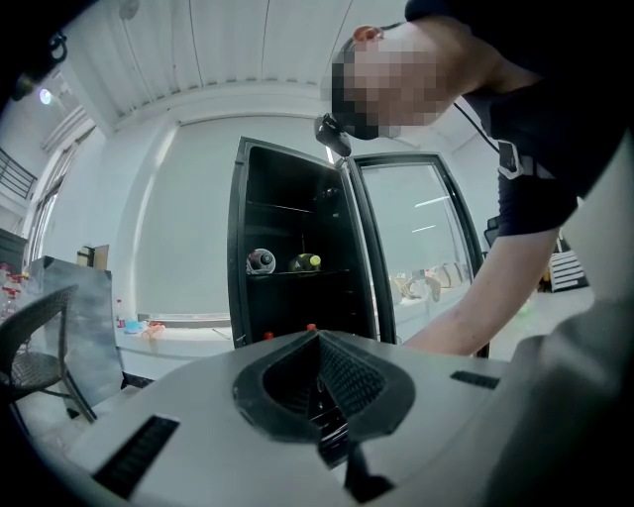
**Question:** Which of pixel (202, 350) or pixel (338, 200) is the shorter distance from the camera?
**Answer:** pixel (338, 200)

